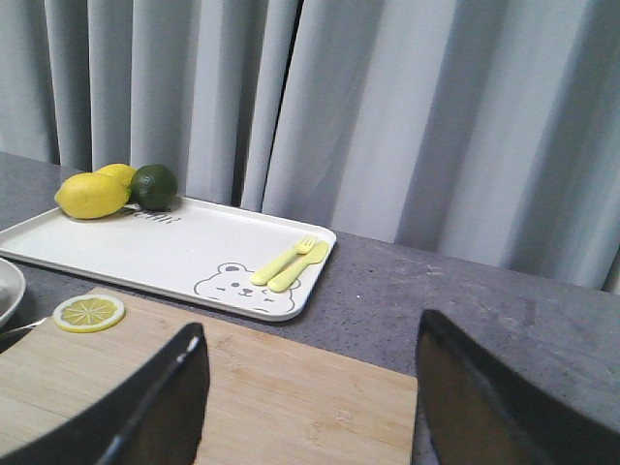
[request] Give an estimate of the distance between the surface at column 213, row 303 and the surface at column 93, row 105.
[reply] 0.508 m
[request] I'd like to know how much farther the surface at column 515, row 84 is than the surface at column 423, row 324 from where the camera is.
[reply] 0.536 m
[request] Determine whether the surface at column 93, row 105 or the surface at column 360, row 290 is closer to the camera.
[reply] the surface at column 360, row 290
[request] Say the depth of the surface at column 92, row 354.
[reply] 0.394 m
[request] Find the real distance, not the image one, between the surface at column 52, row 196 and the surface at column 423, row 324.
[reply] 0.741 m
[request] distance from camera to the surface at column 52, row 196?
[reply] 0.723 m
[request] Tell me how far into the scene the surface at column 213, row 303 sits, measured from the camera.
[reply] 0.498 m
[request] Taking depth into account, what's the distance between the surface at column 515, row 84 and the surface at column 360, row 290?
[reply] 0.354 m
